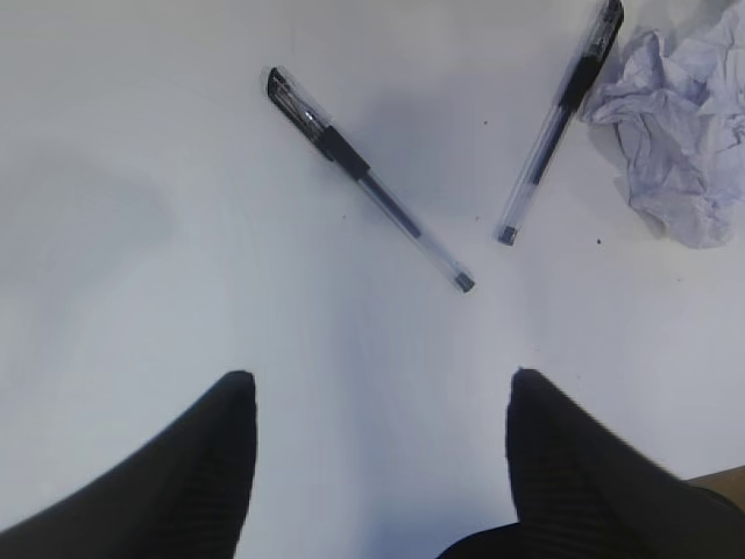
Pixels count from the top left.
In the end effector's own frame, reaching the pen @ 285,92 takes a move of 4.8cm left, 4.8cm up and 19.9cm forward.
